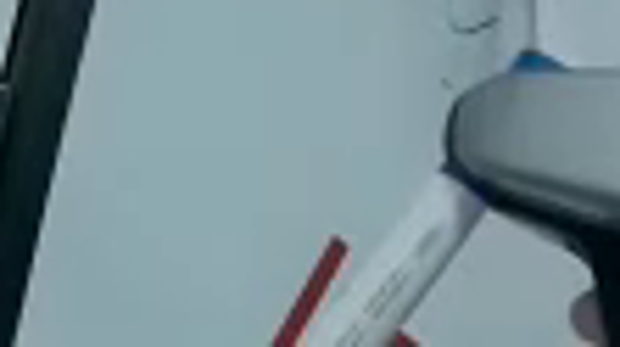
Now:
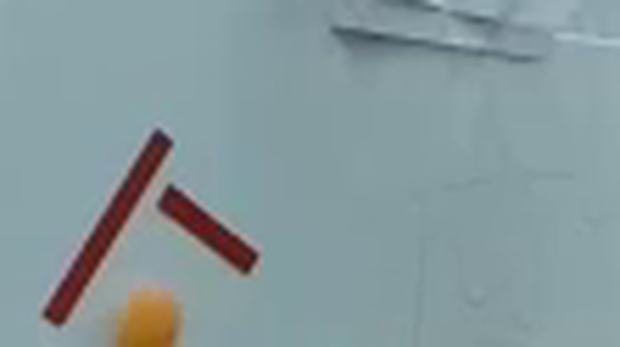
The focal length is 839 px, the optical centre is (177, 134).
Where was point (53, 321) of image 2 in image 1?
out of view
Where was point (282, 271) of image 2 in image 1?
out of view
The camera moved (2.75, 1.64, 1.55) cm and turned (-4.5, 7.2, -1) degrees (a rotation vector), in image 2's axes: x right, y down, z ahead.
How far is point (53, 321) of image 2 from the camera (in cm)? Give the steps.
Match in image 1: out of view, so can't triangulate
Depth ≈ 29.7 cm
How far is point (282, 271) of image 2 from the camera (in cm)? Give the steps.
Match in image 1: out of view, so can't triangulate
Depth ≈ 36.9 cm
